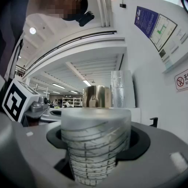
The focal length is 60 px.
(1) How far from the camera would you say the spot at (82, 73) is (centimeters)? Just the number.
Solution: 268.1
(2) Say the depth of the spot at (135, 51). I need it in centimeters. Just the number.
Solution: 66.2
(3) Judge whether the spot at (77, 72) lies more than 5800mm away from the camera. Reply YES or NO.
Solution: NO
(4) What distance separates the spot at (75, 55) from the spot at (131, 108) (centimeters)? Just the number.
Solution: 173.2
